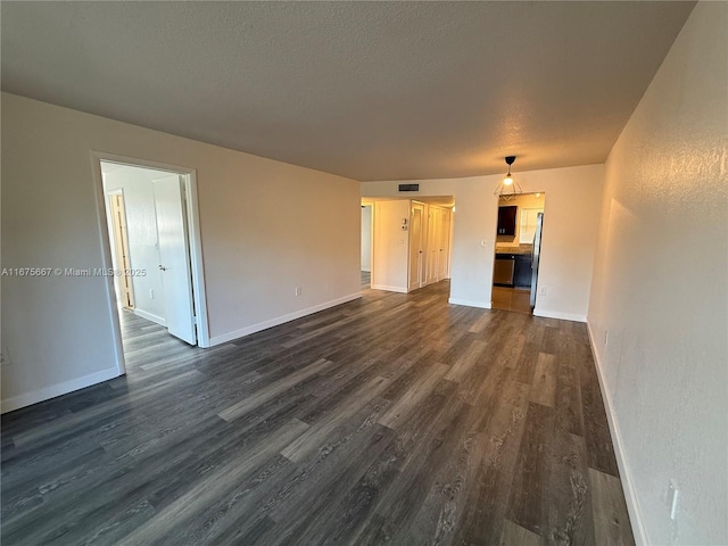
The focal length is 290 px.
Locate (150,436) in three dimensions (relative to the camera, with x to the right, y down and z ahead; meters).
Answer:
(-1.50, 1.15, 2.06)

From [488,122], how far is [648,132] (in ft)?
3.63

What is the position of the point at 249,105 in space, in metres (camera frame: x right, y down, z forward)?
(-0.90, -1.33, 2.32)

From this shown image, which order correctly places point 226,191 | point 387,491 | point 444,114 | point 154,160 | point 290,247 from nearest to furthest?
point 387,491, point 444,114, point 154,160, point 226,191, point 290,247

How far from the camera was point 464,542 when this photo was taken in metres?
1.36

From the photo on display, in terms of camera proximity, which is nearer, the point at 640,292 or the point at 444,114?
the point at 640,292

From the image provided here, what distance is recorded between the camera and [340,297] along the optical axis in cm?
582

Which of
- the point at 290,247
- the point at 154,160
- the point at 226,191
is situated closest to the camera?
the point at 154,160

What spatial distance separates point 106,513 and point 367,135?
132 inches

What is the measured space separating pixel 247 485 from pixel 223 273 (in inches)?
103

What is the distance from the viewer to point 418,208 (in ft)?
22.4

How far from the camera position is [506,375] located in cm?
288

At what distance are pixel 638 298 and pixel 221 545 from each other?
8.59 feet

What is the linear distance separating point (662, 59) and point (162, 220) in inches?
188

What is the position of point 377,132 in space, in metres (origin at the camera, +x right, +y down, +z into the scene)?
(0.13, -1.40, 2.92)

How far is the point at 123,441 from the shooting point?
201 cm

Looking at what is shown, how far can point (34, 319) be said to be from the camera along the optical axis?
2.38 meters

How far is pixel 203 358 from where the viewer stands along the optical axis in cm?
328

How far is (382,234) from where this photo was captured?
275 inches

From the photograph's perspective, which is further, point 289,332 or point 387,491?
point 289,332

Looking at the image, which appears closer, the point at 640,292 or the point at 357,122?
the point at 640,292

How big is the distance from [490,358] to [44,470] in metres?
3.66

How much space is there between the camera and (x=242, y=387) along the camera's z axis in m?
2.70
